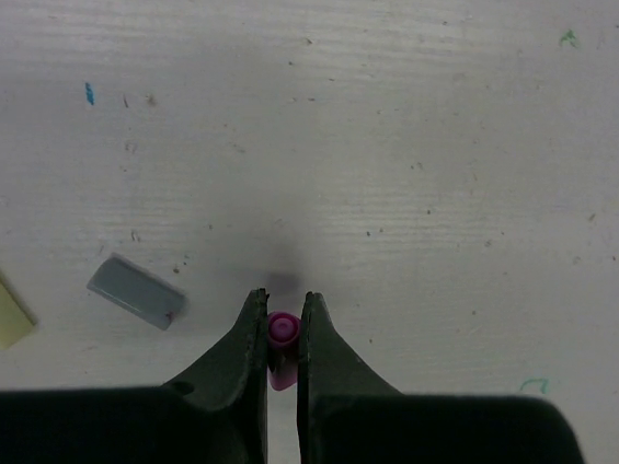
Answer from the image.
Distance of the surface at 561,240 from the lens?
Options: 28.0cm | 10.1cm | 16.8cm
16.8cm
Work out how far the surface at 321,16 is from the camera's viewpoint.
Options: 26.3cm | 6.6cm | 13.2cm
13.2cm
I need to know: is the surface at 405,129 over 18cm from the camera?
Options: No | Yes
No
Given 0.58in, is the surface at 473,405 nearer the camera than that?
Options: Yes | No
No
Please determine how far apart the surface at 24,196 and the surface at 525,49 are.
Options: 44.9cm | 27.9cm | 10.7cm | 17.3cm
17.3cm
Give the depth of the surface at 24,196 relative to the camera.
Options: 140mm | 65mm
140mm
